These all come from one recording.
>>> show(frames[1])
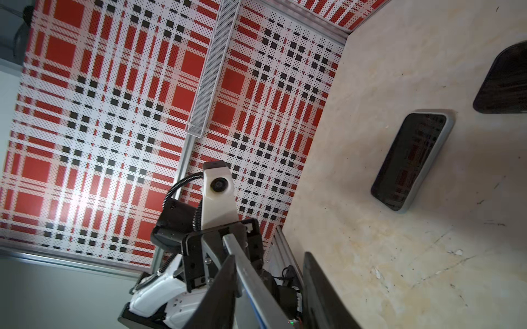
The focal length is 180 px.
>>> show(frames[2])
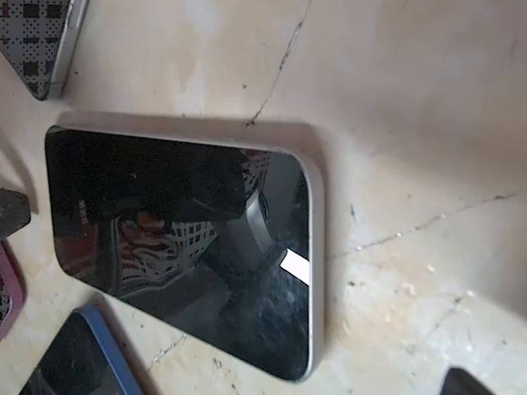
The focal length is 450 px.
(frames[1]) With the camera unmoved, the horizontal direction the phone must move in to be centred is left.
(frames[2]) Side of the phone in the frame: left.
